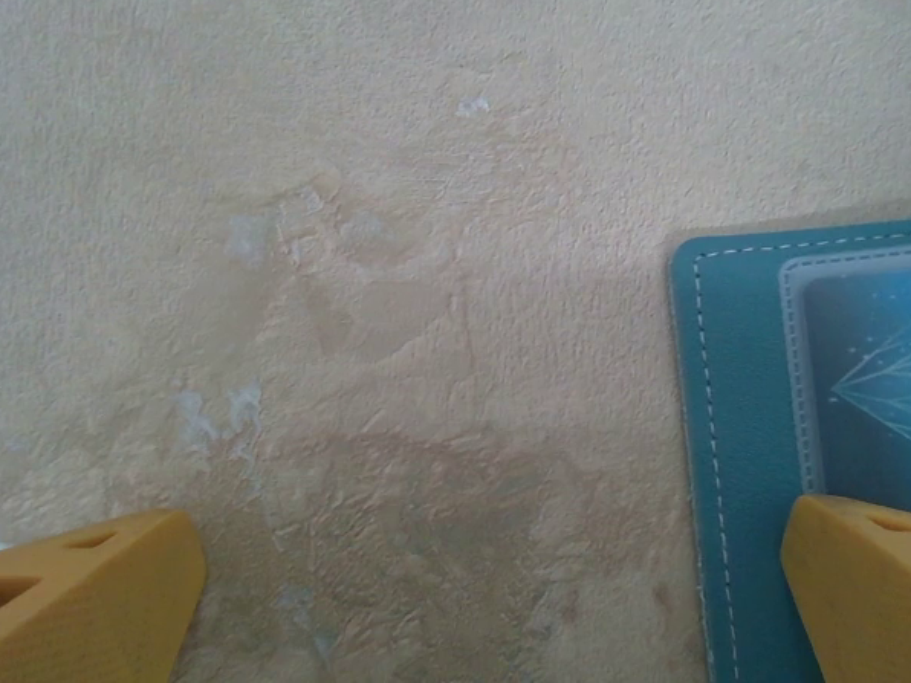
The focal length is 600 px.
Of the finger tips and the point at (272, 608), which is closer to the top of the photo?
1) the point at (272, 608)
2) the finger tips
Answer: 2) the finger tips
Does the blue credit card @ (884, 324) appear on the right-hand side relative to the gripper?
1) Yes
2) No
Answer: 1) Yes
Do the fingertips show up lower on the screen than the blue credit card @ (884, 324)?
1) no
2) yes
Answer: 2) yes
